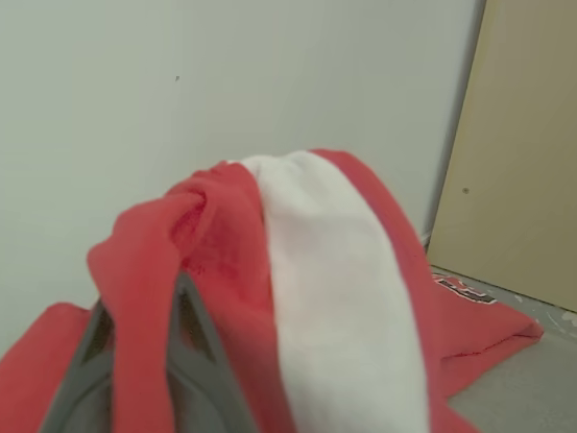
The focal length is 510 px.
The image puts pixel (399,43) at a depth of 99.8 centimetres.
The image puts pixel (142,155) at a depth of 58.9 centimetres.
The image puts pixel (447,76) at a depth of 111.9 centimetres.
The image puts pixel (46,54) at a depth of 46.1 centimetres.
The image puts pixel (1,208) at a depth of 44.3 centimetres.
